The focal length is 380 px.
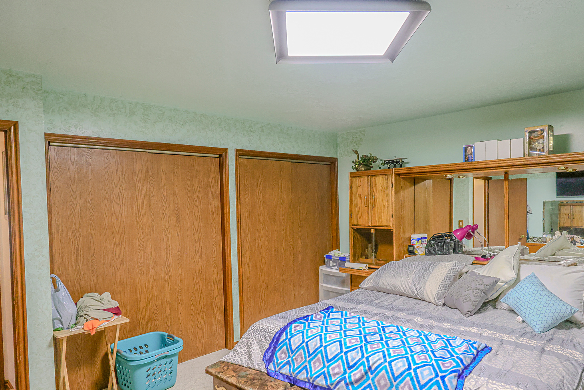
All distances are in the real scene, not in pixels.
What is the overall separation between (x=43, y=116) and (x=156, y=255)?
1.39 metres

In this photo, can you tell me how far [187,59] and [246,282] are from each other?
2.49m

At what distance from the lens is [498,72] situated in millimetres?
2589

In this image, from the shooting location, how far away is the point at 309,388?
6.81 ft

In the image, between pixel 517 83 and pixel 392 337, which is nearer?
pixel 392 337

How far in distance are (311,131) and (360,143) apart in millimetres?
619

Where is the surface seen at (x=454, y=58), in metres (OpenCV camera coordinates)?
(1.00, -0.84, 2.32)

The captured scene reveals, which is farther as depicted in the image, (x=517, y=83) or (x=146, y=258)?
(x=146, y=258)

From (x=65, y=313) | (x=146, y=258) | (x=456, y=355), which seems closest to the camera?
(x=456, y=355)

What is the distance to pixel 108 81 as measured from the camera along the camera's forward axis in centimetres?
278

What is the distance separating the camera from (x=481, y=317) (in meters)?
2.54

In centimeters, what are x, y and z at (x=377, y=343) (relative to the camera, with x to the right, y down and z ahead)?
(47, 82, 203)

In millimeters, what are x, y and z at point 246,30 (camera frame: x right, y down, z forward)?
(-225, -824, 1955)

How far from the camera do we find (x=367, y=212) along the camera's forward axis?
422cm

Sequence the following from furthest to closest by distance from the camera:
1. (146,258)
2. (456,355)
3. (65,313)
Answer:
1. (146,258)
2. (65,313)
3. (456,355)

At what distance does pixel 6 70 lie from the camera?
2.51 metres

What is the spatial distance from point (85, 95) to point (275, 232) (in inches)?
89.0

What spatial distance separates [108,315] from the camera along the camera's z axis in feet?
9.50

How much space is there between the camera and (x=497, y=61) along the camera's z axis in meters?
2.37

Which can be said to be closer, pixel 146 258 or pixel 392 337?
pixel 392 337

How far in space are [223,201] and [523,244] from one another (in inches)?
113

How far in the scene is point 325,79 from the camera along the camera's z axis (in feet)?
8.97

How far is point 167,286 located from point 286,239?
1.46 m
